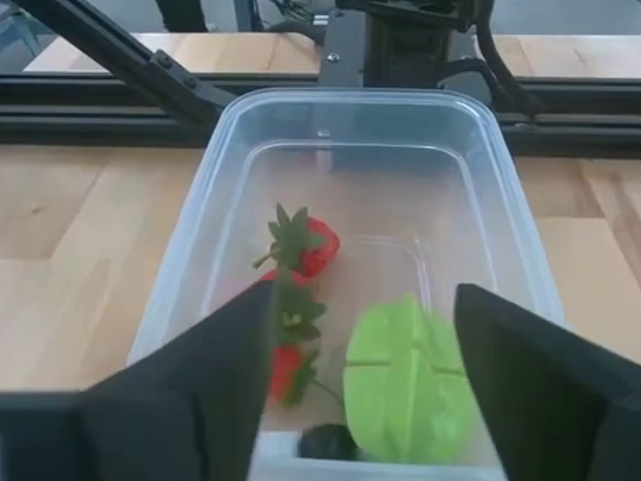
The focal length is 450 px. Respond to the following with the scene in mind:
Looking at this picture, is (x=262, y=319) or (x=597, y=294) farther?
(x=597, y=294)

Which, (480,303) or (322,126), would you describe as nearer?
(480,303)

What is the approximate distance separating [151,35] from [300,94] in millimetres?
321

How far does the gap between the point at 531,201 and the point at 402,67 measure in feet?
0.390

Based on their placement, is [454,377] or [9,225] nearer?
[454,377]

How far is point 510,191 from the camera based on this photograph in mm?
178

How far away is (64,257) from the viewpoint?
0.264m

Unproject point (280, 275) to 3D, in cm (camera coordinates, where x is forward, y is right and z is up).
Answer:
(22.8, -2.0, -1.8)

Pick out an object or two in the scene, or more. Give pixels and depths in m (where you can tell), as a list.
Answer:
- small dark berry (328, 439): 0.174 m
- clear tupperware (339, 109)

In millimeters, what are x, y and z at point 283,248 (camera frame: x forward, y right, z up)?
(233, -19, -4)

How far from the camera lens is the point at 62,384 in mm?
210

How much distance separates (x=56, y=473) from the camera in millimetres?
37

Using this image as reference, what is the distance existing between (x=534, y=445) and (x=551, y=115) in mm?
332

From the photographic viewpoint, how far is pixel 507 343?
0.079 m

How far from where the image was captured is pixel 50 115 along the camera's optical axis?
1.128 feet

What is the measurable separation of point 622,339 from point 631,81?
0.237 metres

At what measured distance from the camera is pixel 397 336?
0.159m

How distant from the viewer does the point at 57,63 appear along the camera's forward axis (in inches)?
16.49
